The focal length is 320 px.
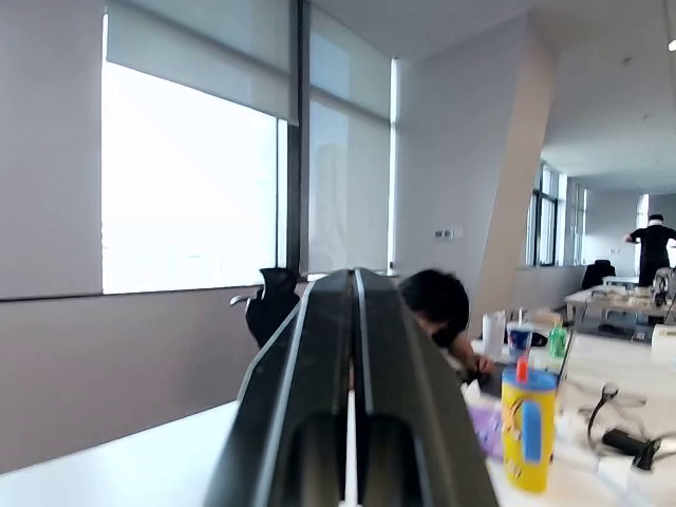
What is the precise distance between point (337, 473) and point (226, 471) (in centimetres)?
2.0

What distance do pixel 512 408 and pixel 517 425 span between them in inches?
1.06

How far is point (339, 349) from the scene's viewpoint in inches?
2.62

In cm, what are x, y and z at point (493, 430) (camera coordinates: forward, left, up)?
(65.8, -30.8, -33.0)

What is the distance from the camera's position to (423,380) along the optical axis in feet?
0.205

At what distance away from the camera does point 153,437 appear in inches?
27.72

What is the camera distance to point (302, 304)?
0.249ft

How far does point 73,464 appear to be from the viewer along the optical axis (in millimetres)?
609

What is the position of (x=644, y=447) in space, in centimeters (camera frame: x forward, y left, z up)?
(65.9, -63.3, -37.5)

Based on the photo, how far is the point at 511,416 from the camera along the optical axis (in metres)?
0.562

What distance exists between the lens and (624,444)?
675 millimetres

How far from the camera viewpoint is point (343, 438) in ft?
0.200

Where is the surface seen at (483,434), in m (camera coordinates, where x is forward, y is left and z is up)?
(0.668, -0.291, -0.344)

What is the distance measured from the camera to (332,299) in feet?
0.254
